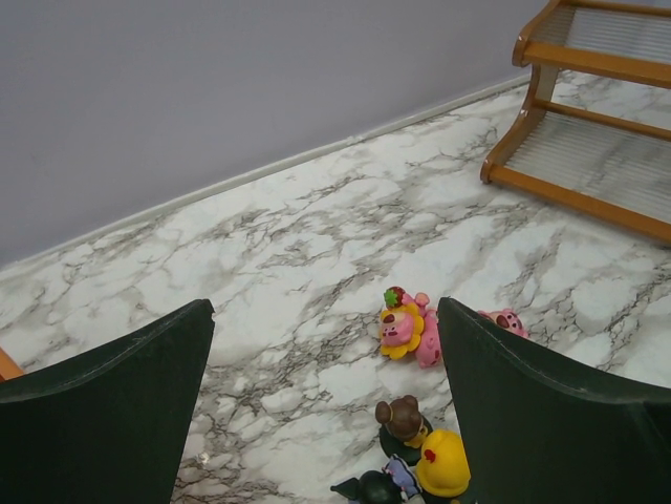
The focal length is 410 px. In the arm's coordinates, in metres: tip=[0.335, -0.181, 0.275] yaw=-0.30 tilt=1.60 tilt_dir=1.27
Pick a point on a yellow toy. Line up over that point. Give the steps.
Yellow toy: at (444, 473)
Where the gripper would land: (371, 474)
Offset right in the image ≈ 0.053 m
Offset up in the image ≈ -0.008 m
Image right, in the arm's axes = (cos(yaw), sin(yaw)) = (cos(-0.30), sin(-0.30)) = (0.955, -0.296)
Image up, in the arm's axes = (-sin(yaw), cos(yaw)) = (0.296, 0.955)
Move = offset right * image right + offset up * image up = 0.053 * (0.955, -0.296) + (-0.008) * (0.296, 0.955) = (0.048, -0.023) m
Target = tip + move = (0.335, -0.181) + (0.048, -0.023) = (0.383, -0.204) m
Length of the move = sqrt(0.048^2 + (-0.023)^2) = 0.053 m
Already lined up (within 0.02 m)? 0.053 >= 0.02, so no
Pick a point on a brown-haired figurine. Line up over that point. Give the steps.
Brown-haired figurine: at (404, 431)
Where the gripper would land: (371, 474)
Offset right in the image ≈ 0.028 m
Offset up in the image ≈ 0.024 m
Image right, in the arm's axes = (cos(yaw), sin(yaw)) = (cos(-0.30), sin(-0.30)) = (0.955, -0.296)
Image up, in the arm's axes = (-sin(yaw), cos(yaw)) = (0.296, 0.955)
Move = offset right * image right + offset up * image up = 0.028 * (0.955, -0.296) + 0.024 * (0.296, 0.955) = (0.034, 0.015) m
Target = tip + move = (0.335, -0.181) + (0.034, 0.015) = (0.369, -0.166) m
Length of the move = sqrt(0.034^2 + 0.015^2) = 0.037 m
Already lined up (within 0.02 m)? 0.037 >= 0.02, so no
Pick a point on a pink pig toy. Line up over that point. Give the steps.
Pink pig toy: at (509, 315)
Where the gripper would land: (371, 474)
Offset right in the image ≈ 0.135 m
Offset up in the image ≈ 0.125 m
Image right, in the arm's axes = (cos(yaw), sin(yaw)) = (cos(-0.30), sin(-0.30)) = (0.955, -0.296)
Image up, in the arm's axes = (-sin(yaw), cos(yaw)) = (0.296, 0.955)
Move = offset right * image right + offset up * image up = 0.135 * (0.955, -0.296) + 0.125 * (0.296, 0.955) = (0.166, 0.079) m
Target = tip + move = (0.335, -0.181) + (0.166, 0.079) = (0.501, -0.102) m
Length of the move = sqrt(0.166^2 + 0.079^2) = 0.184 m
Already lined up (within 0.02 m)? 0.184 >= 0.02, so no
